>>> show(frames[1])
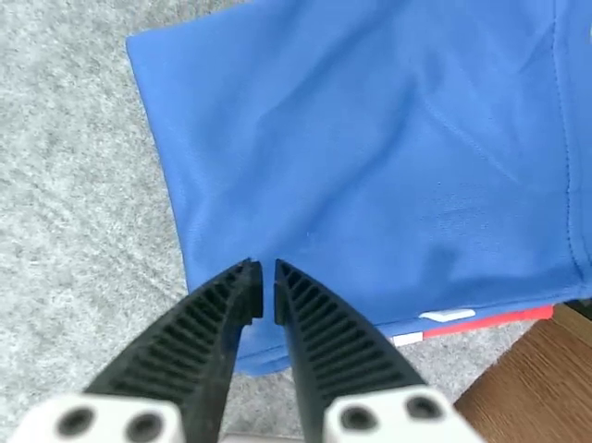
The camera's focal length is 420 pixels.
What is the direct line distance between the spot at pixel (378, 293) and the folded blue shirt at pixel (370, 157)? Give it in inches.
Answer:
2.3
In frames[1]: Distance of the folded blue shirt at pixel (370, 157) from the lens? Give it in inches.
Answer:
6.9
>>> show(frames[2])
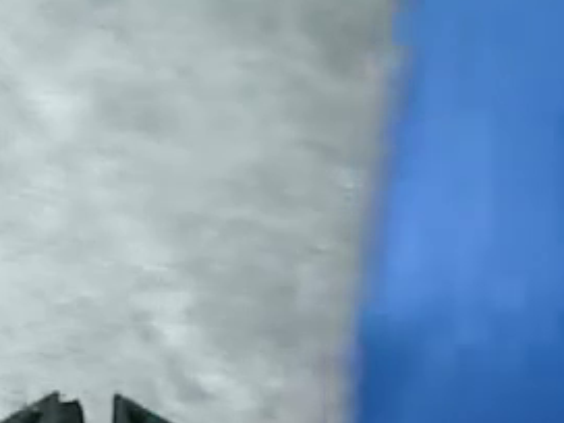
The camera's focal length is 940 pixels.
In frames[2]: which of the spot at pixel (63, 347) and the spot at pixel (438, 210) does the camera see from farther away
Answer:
spot at pixel (63, 347)
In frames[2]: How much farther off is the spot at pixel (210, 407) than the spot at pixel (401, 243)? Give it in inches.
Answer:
1.3
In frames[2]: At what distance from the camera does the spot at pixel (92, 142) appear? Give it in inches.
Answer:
7.2
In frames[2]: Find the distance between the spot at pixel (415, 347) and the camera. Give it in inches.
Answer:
6.6
